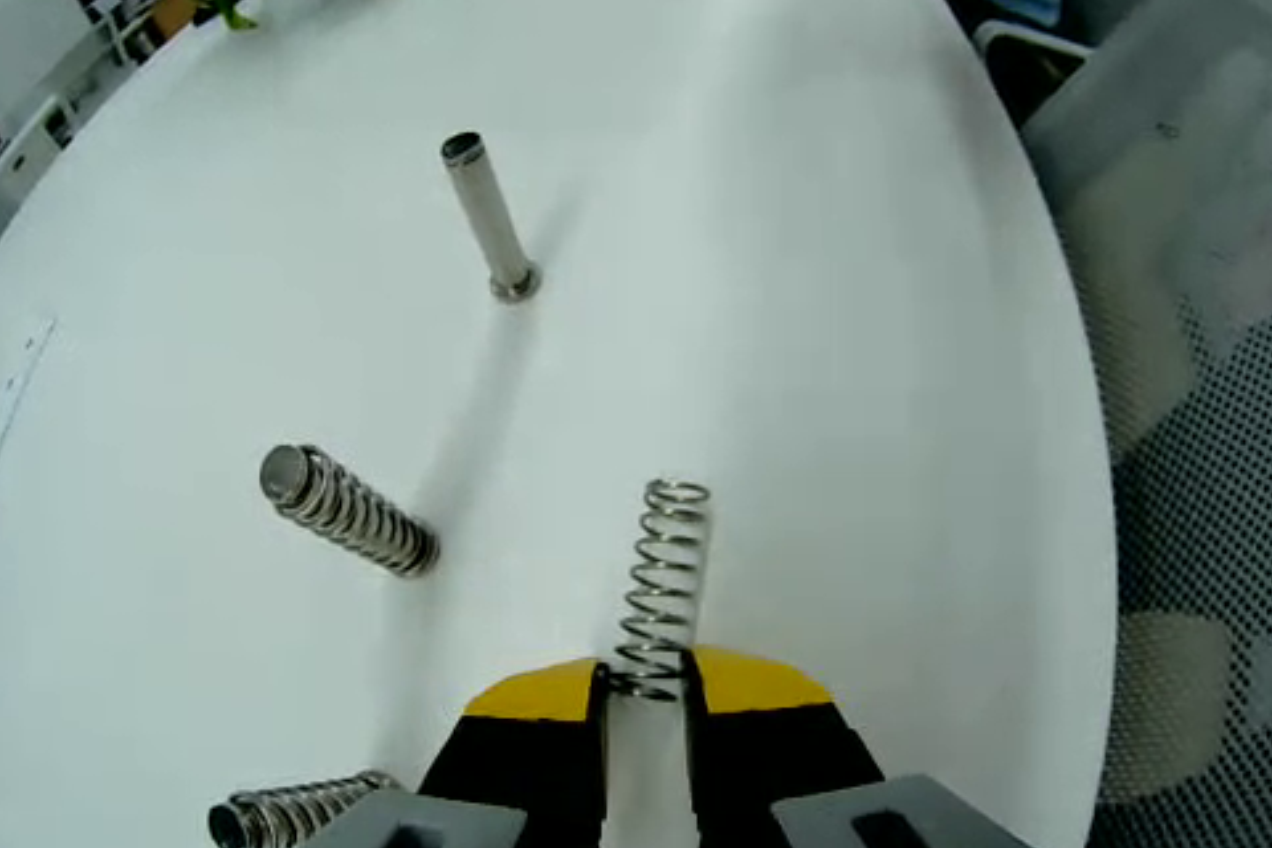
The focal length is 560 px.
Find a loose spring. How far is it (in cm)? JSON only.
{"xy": [666, 584], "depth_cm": 13.3}
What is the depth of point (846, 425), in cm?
14.7
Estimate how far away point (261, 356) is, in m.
0.182
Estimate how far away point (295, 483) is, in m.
0.091
